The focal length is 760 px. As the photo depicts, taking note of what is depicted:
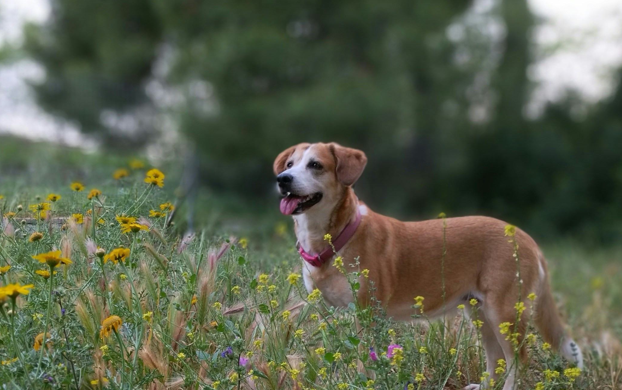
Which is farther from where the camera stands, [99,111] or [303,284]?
[99,111]

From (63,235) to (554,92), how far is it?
20.5 m

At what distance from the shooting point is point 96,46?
22.2 meters

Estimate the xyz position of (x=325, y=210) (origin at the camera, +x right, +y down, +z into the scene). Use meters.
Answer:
(0.09, 0.09, 4.63)

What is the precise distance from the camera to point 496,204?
1988 cm

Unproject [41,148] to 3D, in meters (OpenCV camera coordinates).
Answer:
(-4.20, -0.73, 11.59)

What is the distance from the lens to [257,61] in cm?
1606

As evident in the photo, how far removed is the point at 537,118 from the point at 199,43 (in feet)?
31.8

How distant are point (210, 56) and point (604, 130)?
9.71 metres

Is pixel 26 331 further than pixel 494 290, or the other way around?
pixel 494 290

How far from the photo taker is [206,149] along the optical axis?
16564 mm

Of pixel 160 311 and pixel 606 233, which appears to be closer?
pixel 160 311

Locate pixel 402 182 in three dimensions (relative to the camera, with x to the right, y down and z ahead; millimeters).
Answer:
(2299, -315, 19297)

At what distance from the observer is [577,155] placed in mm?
19209

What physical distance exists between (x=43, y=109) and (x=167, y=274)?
733 inches

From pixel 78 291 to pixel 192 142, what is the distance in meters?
13.8

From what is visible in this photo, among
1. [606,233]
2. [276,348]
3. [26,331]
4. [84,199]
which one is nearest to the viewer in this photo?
[26,331]

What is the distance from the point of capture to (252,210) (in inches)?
692

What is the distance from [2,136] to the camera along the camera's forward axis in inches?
585

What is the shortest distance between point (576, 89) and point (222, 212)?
1284 cm

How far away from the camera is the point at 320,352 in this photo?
3157 mm

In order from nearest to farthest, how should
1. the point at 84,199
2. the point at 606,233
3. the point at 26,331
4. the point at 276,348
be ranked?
the point at 26,331, the point at 276,348, the point at 84,199, the point at 606,233

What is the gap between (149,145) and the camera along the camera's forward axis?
65.4 ft
